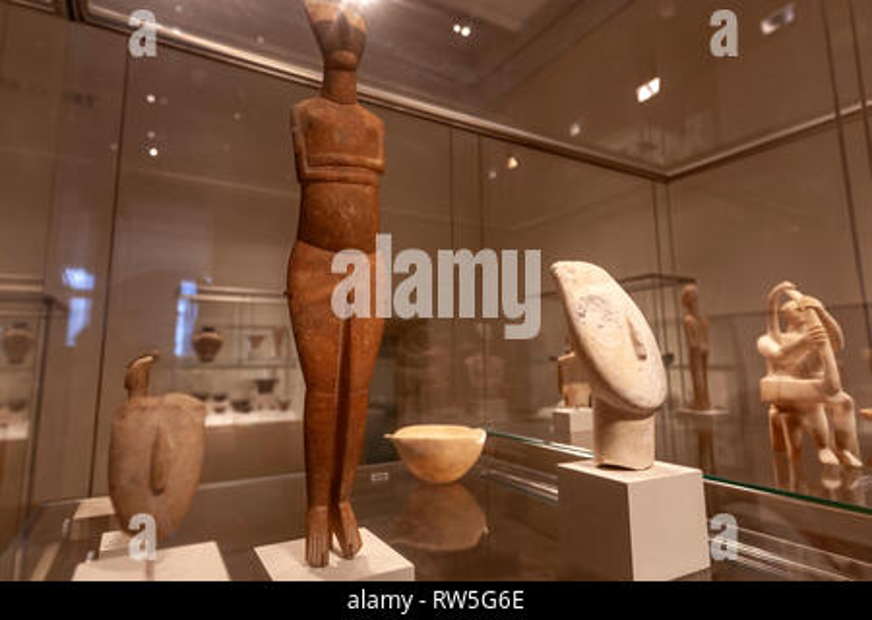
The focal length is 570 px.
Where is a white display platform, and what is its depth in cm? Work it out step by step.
Pixel: (338, 566)
Opposite edges: (260, 560), (413, 566)
Size in the image = sqrt((413 - 260)**2 + (566 - 560)**2) = 153 px
True size ~ 16.5 cm
Distance from the camera = focal length * true size / size in the image = 570 * 16.5 / 153 = 61.5 cm
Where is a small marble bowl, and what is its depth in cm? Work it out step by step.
Pixel: (438, 450)
Opposite edges: (386, 438), (479, 452)
Size in the image = sqrt((479 - 386)**2 + (452 - 438)**2) = 94 px
True size ~ 15.3 cm
Distance from the camera = focal length * true size / size in the image = 570 * 15.3 / 94 = 92.8 cm
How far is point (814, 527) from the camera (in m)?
0.77
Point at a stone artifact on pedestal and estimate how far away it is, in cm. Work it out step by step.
Pixel: (624, 465)
Opposite edges: (597, 268), (644, 578)
Size in the image = sqrt((644 - 597)**2 + (578 - 268)**2) = 314 px
True size ~ 37.7 cm
Distance from the camera = focal length * true size / size in the image = 570 * 37.7 / 314 = 68.4 cm
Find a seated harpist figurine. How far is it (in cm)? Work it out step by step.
Pixel: (807, 380)
Opposite edges: (785, 283), (824, 464)
Size in the image = sqrt((824 - 785)**2 + (464 - 283)**2) = 185 px
True size ~ 29.3 cm
Distance from the camera = focal length * true size / size in the image = 570 * 29.3 / 185 = 90.3 cm
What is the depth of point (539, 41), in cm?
133.3
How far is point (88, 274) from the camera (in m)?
0.92
